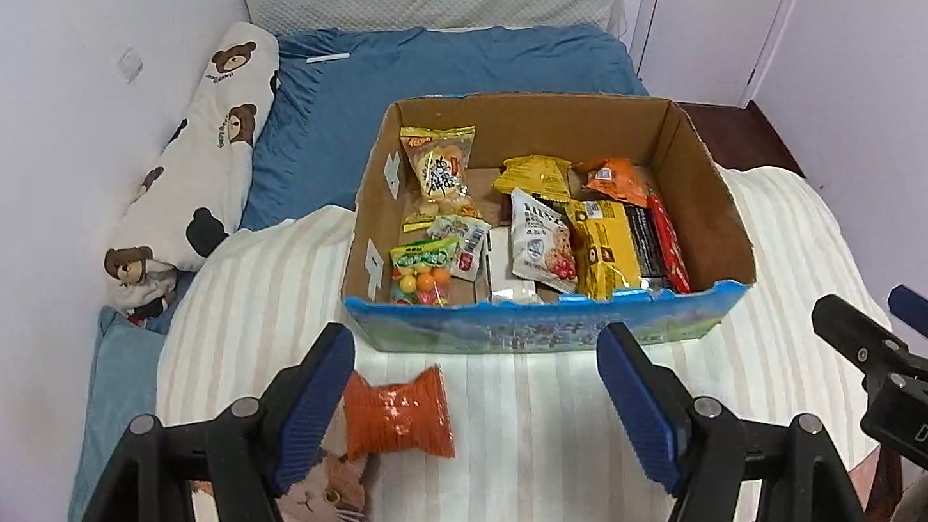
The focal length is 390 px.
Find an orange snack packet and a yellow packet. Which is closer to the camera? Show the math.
Orange snack packet: pixel (387, 418), depth ~ 29.3 cm
Yellow packet: pixel (536, 175), depth ~ 41.5 cm
Comparison: 29.3 < 41.5
Closer: orange snack packet
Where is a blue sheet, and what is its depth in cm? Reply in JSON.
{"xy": [327, 114], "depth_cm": 111.7}
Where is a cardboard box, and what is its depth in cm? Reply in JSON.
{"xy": [568, 126], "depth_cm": 43.5}
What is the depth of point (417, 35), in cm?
136.2
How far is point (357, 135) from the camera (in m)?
1.062
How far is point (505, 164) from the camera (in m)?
0.468
